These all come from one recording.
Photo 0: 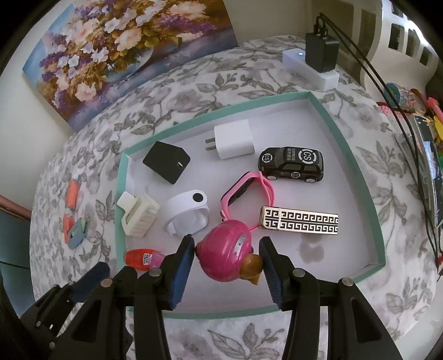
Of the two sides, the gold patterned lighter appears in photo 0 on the right.
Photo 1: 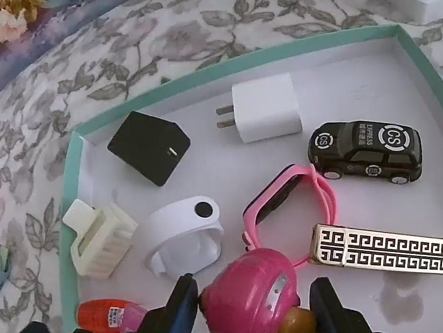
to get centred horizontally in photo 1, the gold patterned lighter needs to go left.
